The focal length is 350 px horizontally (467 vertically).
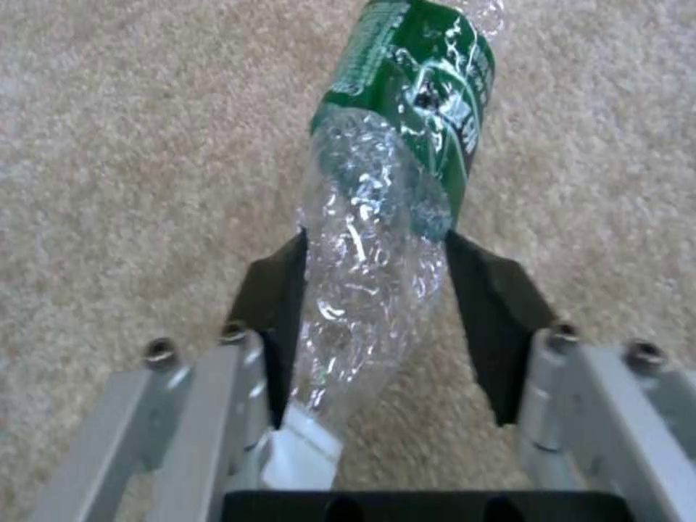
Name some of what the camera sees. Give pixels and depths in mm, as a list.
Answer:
- crushed green-label bottle [391, 218]: 126 mm

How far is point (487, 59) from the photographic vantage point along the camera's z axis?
0.155 metres

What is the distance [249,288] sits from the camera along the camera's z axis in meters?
0.091

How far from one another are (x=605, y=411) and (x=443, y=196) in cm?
8.0

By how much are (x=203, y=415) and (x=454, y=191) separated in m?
0.107

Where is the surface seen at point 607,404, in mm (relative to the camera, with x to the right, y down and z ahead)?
(45, 19, 61)

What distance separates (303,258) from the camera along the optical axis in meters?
0.115

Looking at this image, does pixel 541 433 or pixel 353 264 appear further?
pixel 353 264

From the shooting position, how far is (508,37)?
0.216 metres

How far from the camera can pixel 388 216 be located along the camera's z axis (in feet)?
0.413

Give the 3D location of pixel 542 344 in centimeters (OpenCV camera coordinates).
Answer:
(4.1, 1.4, 7.4)

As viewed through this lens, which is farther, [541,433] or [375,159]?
[375,159]

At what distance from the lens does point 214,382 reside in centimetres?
6.7

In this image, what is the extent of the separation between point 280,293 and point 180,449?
3.8 centimetres

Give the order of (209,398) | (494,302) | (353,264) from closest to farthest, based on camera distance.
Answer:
(209,398) < (494,302) < (353,264)

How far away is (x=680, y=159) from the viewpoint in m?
0.183

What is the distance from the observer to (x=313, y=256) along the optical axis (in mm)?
127

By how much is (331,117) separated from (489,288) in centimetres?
7.3
